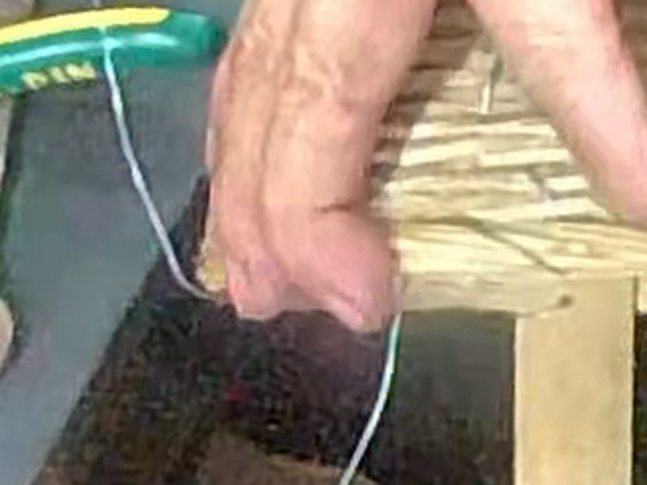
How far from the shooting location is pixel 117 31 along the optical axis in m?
0.392

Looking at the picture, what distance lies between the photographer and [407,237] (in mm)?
258

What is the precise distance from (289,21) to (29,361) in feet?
0.600

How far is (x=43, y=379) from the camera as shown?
0.405 metres

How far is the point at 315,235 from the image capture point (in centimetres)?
25.3

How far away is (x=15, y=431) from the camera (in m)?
0.401

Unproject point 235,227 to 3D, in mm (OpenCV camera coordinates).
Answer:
(-15, -3, 267)

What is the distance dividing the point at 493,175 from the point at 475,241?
1.2 cm

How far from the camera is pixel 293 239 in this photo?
25.5cm

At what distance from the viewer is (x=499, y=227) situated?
255mm

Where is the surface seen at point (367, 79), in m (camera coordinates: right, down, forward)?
(0.007, -0.027, 0.247)

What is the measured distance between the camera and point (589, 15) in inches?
8.86

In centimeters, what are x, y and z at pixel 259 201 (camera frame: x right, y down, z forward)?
(-1.1, -0.7, 26.0)

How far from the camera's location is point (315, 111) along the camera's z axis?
25.0cm

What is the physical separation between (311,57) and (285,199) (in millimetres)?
24
